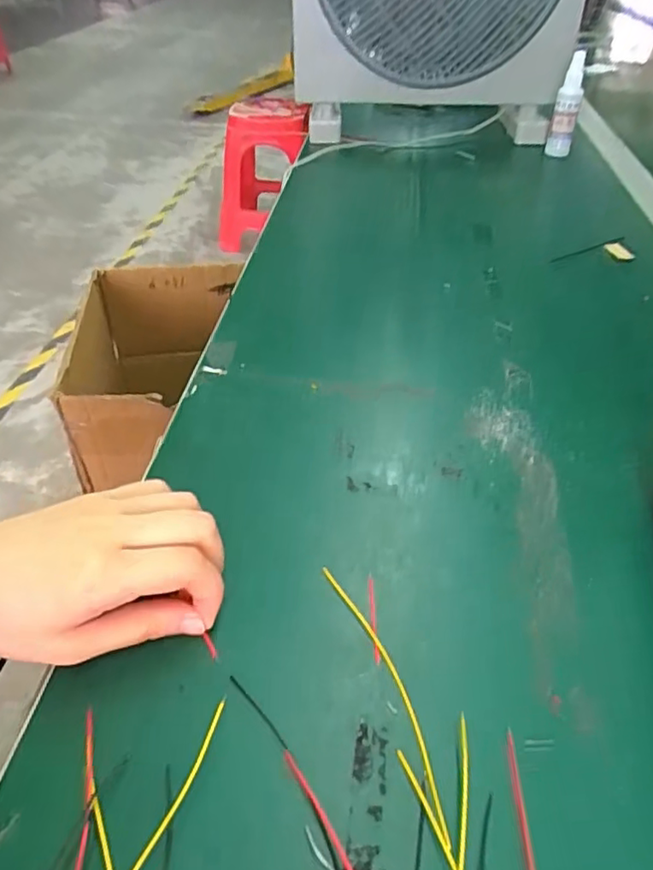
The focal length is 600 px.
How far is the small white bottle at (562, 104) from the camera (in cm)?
74.3
